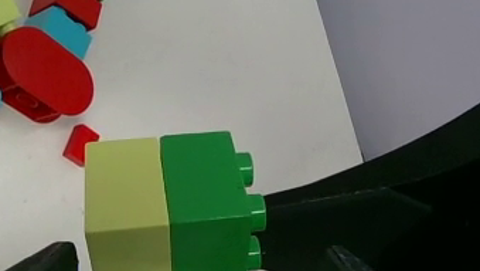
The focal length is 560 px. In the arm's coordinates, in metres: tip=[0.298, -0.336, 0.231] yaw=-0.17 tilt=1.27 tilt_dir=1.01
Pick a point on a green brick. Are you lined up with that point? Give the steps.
Green brick: at (215, 216)
Going straight down, the gripper lands at: (195, 256)
Gap right in the picture ≈ -0.015 m (measured parallel to the ground, though from here the point appears right of the landing spot)
Gap up in the picture ≈ 0.007 m
Picture right, in the arm's axes = (cos(yaw), sin(yaw)) = (cos(-0.17), sin(-0.17)) = (0.986, -0.169)
Picture up, in the arm's axes = (-sin(yaw), cos(yaw)) = (0.169, 0.986)
Move = gap right × picture right + gap up × picture up = -0.015 × (0.986, -0.169) + 0.007 × (0.169, 0.986) = (-0.014, 0.009) m
Goal = tip + move = (0.298, -0.336) + (-0.014, 0.009) = (0.284, -0.327) m
Distance to move = √((-0.014)² + 0.009²) = 0.017 m
Lined up (within 0.02 m)? 0.017 < 0.02, so yes
